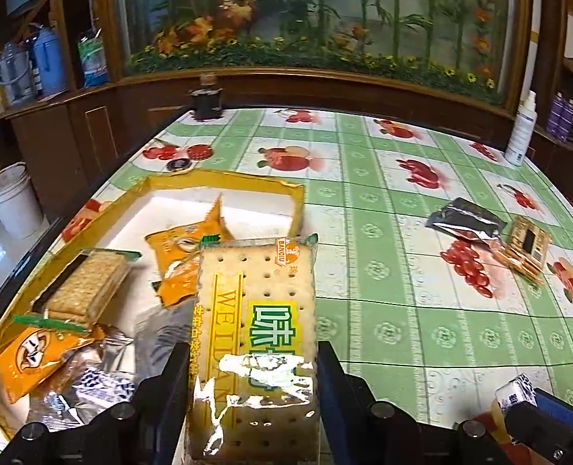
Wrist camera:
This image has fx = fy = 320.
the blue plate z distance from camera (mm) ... Not in frame.
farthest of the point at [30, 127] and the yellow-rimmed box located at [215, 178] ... point at [30, 127]
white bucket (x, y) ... [11, 200]
